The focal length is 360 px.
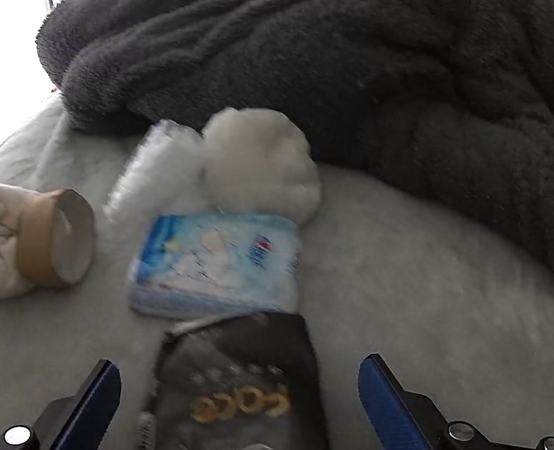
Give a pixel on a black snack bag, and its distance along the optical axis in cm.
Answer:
(239, 430), 8.6 cm

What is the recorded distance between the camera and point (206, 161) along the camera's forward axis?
0.177 meters

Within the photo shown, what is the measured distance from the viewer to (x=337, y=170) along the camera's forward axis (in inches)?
9.77

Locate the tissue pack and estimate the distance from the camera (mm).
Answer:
[215, 266], 147 mm

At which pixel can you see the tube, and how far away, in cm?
[58, 242], 13.6 cm

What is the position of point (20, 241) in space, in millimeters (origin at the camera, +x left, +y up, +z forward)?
(107, -4, 124)

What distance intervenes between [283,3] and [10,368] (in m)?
0.253

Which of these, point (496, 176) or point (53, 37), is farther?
point (53, 37)

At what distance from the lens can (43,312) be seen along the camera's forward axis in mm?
138

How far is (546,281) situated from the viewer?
174mm

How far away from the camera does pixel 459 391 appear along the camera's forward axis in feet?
0.400

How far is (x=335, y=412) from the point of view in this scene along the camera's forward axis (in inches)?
4.52

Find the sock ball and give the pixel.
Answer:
(263, 172)

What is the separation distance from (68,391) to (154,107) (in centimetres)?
18.2

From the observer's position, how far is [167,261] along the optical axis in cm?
14.9

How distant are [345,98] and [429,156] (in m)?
0.064

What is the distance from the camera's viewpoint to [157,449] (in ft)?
0.275

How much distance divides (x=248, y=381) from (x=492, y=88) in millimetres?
227

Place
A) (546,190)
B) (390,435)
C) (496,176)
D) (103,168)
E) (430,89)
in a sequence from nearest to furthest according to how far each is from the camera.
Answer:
(390,435)
(546,190)
(496,176)
(430,89)
(103,168)

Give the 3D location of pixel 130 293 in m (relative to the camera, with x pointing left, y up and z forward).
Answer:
(0.061, -0.028, 0.141)

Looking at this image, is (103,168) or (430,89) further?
(103,168)
